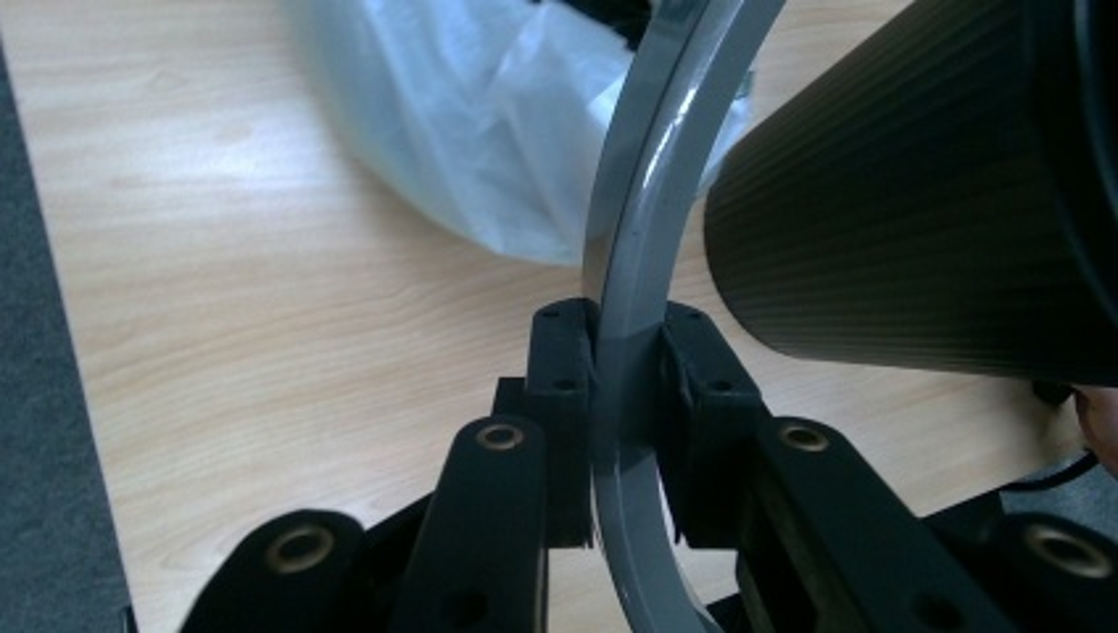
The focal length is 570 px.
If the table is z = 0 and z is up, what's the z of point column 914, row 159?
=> Its height is 8in.
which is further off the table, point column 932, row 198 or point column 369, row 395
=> Point column 932, row 198 is higher.
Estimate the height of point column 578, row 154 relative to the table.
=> Its height is 7in.
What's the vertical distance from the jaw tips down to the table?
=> The drop is 11in.
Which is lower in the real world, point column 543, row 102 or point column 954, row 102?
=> Point column 543, row 102 is lower.
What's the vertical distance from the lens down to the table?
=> The camera is at 15in.
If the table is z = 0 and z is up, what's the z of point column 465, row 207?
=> Its height is 4in.
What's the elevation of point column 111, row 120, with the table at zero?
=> Its height is 0in.
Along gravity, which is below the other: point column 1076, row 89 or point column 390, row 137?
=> It's point column 390, row 137.
